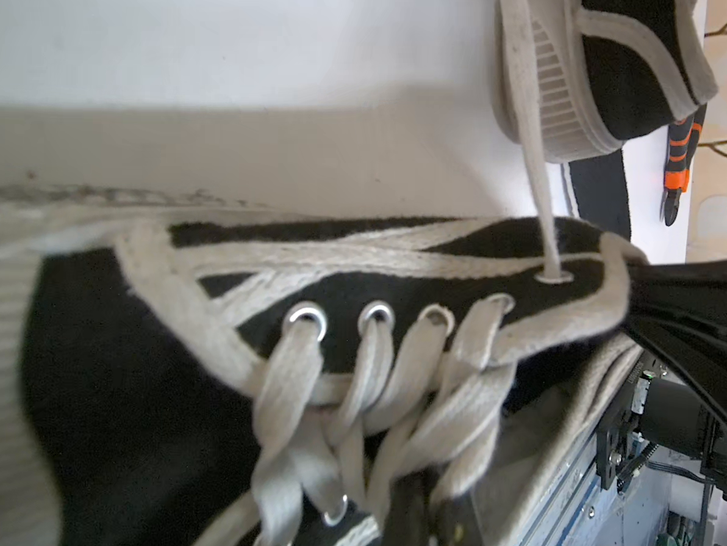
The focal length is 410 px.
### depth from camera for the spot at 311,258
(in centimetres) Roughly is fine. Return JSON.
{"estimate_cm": 8}

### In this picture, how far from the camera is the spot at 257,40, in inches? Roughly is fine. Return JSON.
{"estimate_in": 4}

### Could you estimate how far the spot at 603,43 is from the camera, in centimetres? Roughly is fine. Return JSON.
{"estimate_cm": 14}

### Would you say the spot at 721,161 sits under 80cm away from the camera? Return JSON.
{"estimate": true}

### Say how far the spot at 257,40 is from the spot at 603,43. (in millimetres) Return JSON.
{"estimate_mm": 124}

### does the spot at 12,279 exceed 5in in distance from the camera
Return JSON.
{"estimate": false}

